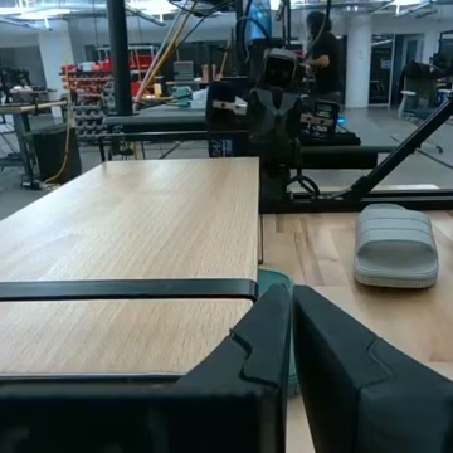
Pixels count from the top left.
In which lateral direction, left or right, does the grey slide sit relative to the gripper? Right.
Robot, how far forward along the gripper's axis is the grey slide from your fingertips? Report lengths in cm. Around 30.6 cm.
